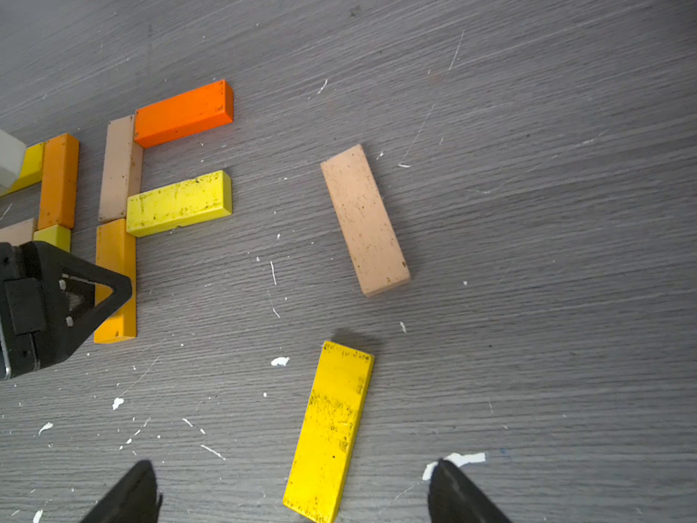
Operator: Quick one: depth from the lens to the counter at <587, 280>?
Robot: 208 mm
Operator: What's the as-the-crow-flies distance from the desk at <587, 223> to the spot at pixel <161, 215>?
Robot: 281 mm
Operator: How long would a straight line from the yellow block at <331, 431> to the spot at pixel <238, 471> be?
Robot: 76 mm
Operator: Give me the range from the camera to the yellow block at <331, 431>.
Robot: 206 mm
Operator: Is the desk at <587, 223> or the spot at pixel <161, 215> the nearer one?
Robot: The desk at <587, 223>
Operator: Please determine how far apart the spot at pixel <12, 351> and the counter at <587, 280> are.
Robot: 303 mm
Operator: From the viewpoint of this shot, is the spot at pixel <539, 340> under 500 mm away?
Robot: Yes
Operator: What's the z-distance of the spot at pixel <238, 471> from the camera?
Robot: 228 mm
